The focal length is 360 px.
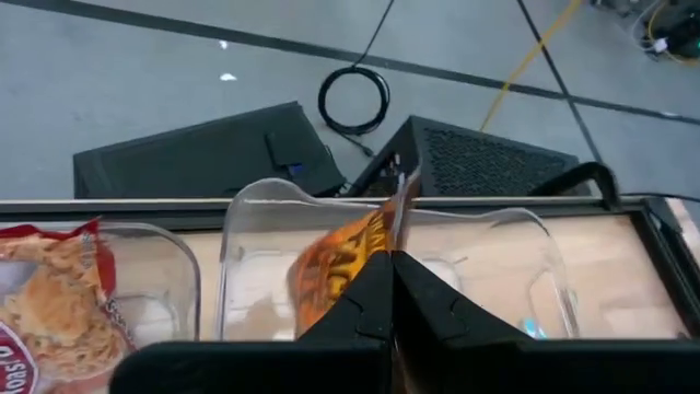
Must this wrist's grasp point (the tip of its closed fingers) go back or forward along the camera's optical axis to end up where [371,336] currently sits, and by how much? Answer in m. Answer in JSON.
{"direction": "back", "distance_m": 0.050}

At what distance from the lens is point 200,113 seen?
1.278 meters

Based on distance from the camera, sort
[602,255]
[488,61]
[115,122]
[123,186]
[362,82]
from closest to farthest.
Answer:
[602,255]
[123,186]
[115,122]
[362,82]
[488,61]

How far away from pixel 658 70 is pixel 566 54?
4.376 feet

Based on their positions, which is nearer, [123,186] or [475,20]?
[123,186]

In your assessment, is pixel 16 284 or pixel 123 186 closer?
pixel 16 284

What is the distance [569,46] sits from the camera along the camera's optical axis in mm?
2771

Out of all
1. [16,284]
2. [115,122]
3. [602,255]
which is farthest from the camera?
[115,122]

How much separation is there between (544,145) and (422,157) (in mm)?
1607

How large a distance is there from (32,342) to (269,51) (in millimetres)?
1558

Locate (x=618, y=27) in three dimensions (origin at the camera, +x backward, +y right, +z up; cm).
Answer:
(-333.8, 253.0, 164.5)

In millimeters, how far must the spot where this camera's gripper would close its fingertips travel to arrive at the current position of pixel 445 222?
290

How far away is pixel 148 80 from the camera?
1253 mm

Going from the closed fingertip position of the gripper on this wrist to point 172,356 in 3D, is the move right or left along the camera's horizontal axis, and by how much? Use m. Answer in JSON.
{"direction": "left", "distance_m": 0.028}

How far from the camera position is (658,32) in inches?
134.98

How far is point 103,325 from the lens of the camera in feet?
0.588

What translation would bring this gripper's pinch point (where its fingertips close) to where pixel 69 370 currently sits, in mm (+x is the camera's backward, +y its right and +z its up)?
(-68, -153, -67)

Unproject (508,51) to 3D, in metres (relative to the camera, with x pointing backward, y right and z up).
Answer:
(-2.362, 1.042, 0.998)

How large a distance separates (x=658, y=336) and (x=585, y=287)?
12.6cm

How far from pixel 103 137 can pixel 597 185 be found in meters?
1.302

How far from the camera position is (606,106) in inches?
102.07

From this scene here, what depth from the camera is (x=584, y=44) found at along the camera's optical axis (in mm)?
2906

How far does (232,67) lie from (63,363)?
1430 millimetres

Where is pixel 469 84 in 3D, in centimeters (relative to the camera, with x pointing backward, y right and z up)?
(-203.0, 67.2, 66.6)

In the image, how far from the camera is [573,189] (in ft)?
1.720

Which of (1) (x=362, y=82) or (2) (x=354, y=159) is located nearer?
(2) (x=354, y=159)

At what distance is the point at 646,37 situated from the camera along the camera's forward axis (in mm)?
3459
